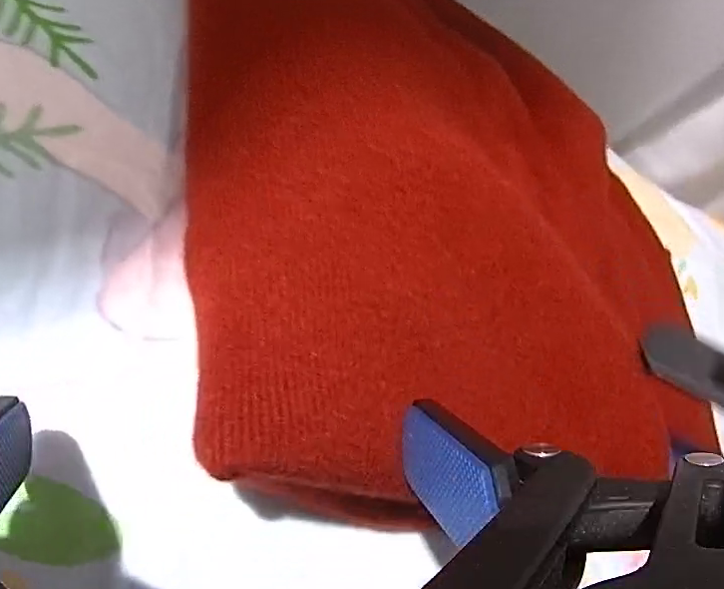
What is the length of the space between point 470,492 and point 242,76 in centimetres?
16.2

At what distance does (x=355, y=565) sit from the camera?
19.6 centimetres

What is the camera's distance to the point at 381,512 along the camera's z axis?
207 mm

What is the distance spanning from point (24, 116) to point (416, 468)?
0.151 meters

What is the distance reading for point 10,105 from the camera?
0.198 metres

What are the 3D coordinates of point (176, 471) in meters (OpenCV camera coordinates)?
(-0.044, 0.044, 0.177)

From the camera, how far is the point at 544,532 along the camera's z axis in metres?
0.085

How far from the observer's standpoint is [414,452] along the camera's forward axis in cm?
14.1

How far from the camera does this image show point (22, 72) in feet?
0.678

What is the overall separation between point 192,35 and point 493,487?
197mm

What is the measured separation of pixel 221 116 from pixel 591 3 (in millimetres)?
339

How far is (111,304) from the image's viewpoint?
191mm

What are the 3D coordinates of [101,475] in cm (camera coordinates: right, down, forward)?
(-5.9, 4.3, 16.4)

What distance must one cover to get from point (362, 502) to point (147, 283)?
3.38 inches

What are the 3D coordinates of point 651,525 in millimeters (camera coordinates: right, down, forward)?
(41, 32, 95)

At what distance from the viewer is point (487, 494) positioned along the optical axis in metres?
0.111

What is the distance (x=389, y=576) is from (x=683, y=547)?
0.135 meters

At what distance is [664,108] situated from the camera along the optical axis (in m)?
0.541
